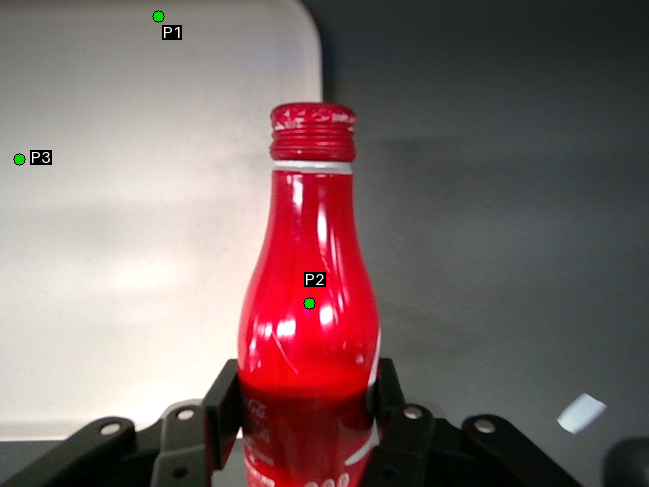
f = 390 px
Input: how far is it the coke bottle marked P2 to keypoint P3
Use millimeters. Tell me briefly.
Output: My estimate is 216 millimeters.
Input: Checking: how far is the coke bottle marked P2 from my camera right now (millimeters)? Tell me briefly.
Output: 119 millimeters, roughly.
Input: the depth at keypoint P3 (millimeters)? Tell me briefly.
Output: Depth: 226 millimeters.
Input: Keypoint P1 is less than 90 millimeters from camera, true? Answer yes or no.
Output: no
